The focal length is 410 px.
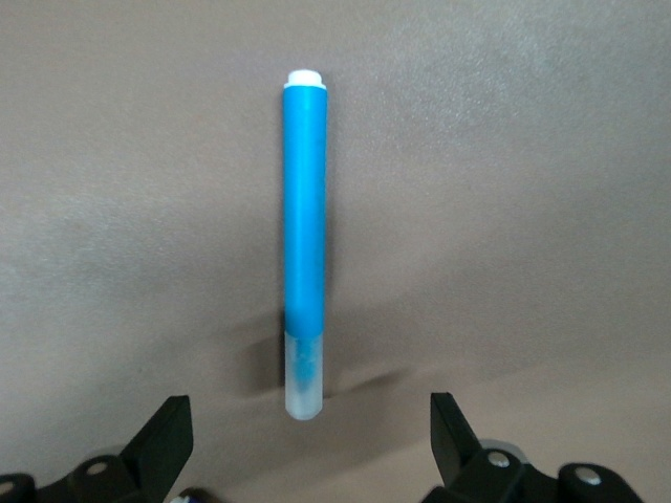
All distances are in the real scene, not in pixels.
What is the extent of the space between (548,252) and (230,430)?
0.507 ft

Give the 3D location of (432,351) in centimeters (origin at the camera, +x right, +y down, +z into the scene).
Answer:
(4.0, 4.2, 17.2)

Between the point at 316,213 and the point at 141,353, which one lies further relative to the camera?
the point at 141,353

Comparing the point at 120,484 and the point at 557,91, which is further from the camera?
the point at 557,91

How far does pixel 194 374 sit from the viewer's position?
170 mm

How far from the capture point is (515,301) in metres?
0.169

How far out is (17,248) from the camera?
15.7 centimetres

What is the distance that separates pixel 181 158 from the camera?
15.3 cm

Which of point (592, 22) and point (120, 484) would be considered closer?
point (120, 484)

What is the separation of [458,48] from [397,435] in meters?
0.160

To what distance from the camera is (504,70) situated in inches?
5.94

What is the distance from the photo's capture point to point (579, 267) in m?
0.167

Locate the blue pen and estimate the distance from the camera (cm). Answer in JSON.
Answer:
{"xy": [303, 246], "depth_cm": 14.8}

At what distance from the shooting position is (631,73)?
0.153 meters

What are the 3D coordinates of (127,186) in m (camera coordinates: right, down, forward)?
(-0.080, -0.026, 0.154)

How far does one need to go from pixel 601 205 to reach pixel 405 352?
99 millimetres

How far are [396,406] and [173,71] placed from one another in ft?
0.527

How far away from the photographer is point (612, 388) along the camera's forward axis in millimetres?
178
